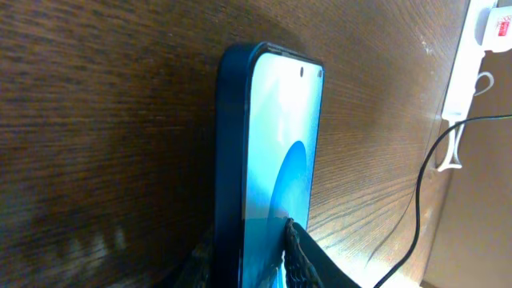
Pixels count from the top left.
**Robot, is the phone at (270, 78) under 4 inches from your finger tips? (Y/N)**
Y

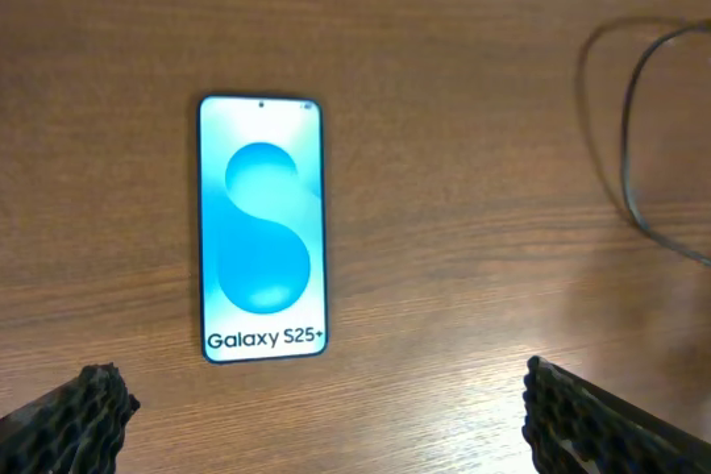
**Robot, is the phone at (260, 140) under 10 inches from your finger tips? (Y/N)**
Y

